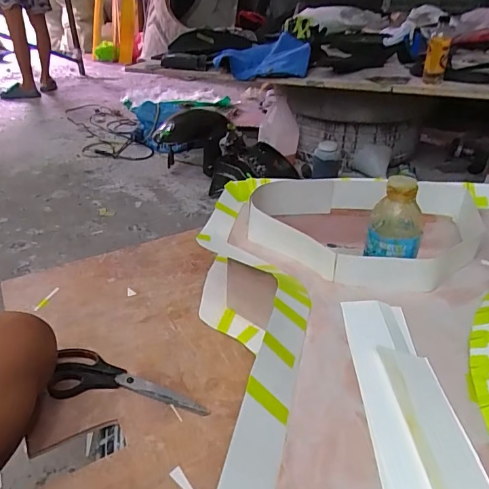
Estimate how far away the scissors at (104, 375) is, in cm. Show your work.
Opposite edges: (47, 390), (206, 409)
True span across the line of sight ≈ 21.6 cm
Span in pixels = sqrt((206 - 47)^2 + (409 - 390)^2) = 160 px
Focal length ≈ 430 px
Depth = focal length * true span / span in pixels = 430 * 21.6 / 160 = 58.0 cm
